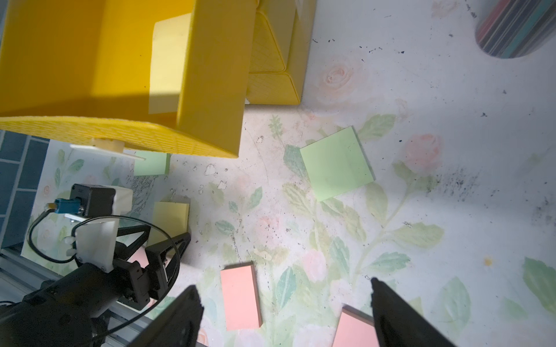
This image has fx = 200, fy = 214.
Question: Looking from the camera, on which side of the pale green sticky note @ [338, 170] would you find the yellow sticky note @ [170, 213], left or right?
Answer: left

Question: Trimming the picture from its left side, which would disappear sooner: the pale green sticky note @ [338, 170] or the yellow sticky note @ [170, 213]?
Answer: the yellow sticky note

